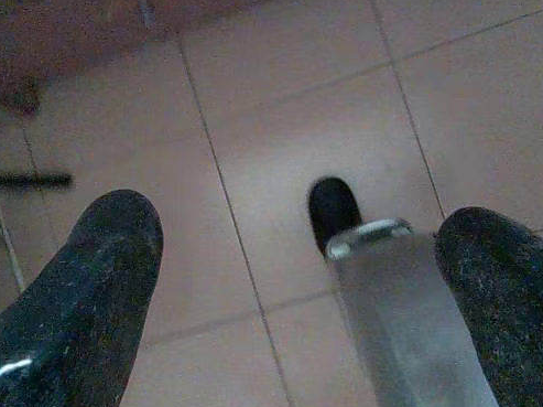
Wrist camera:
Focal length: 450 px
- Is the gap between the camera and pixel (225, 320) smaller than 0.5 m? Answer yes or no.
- no
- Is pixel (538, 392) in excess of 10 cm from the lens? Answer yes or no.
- no
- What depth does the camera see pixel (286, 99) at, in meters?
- 0.685 m
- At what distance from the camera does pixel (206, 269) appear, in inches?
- 28.0 in
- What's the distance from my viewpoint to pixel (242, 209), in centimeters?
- 70.1 cm
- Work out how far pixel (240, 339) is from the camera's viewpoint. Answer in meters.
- 0.706 m
